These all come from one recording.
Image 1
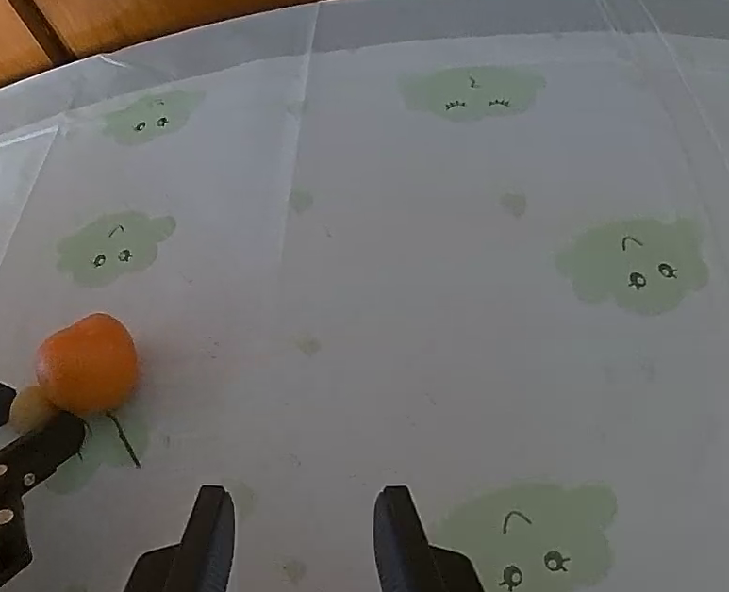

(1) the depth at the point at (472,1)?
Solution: 0.312 m.
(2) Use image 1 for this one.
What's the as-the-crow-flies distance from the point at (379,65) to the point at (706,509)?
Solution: 0.254 m.
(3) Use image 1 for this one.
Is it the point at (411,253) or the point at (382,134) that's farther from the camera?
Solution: The point at (382,134).
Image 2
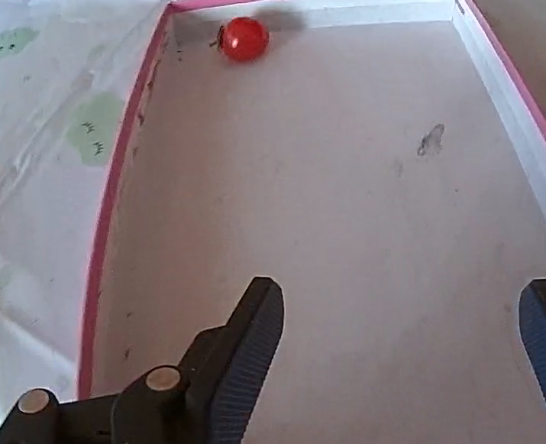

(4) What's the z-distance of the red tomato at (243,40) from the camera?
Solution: 0.249 m.
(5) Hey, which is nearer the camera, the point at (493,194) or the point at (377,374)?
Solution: The point at (377,374).
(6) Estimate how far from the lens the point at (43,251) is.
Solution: 0.211 m.
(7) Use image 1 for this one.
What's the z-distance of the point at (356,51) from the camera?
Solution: 0.303 m.
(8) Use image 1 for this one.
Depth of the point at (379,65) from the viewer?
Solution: 0.292 m.
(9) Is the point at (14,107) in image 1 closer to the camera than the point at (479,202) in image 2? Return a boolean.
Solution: False
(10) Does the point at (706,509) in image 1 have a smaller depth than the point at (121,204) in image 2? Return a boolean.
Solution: True
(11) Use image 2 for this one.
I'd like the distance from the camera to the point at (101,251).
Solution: 0.180 m.
